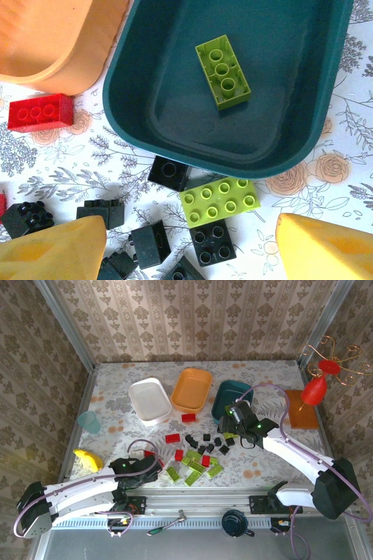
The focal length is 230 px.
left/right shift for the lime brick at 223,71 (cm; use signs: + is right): 3.3
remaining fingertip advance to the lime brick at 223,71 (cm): 15.6
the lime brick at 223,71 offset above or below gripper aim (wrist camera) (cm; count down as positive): -3.9
